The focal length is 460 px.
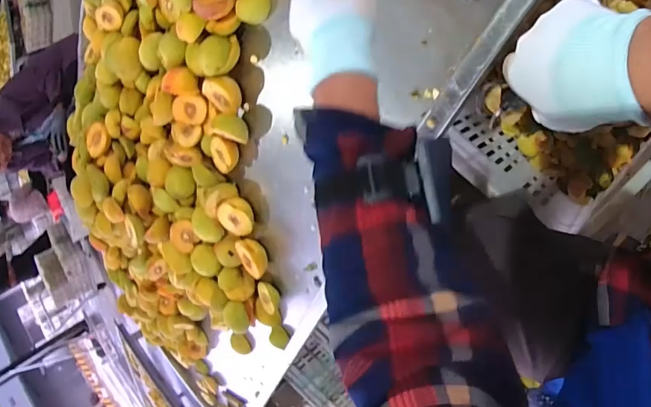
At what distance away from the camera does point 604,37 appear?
204mm

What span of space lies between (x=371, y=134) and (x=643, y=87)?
7.94 inches

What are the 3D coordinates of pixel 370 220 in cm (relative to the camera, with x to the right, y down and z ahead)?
(3.2, 1.2, 32.8)

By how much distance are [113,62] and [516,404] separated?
32.46 inches

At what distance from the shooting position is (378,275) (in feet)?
1.039

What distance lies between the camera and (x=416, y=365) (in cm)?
27.2

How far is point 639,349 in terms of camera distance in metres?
0.209

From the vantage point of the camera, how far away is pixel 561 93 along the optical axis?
23.9cm

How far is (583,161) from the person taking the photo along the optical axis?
558 millimetres

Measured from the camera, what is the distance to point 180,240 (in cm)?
84.9

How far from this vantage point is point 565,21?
23.8cm

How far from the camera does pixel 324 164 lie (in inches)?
14.16

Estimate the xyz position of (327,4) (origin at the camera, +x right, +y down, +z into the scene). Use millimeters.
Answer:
(-7, -159, 352)

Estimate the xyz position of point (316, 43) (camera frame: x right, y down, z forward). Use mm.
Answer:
(-13, -132, 371)
